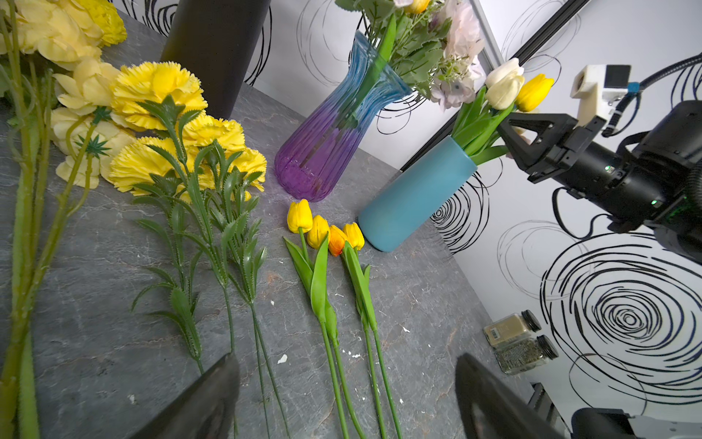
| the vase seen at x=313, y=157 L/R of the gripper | left |
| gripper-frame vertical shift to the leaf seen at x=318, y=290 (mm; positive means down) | 113 |
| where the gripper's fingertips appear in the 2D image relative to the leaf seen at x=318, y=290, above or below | below |
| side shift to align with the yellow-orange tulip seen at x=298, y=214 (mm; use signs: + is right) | -68 |
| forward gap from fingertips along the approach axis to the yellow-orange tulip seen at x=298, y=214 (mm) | 240 |
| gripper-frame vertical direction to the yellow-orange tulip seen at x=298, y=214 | down |
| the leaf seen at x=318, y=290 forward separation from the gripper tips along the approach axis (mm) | 165 |
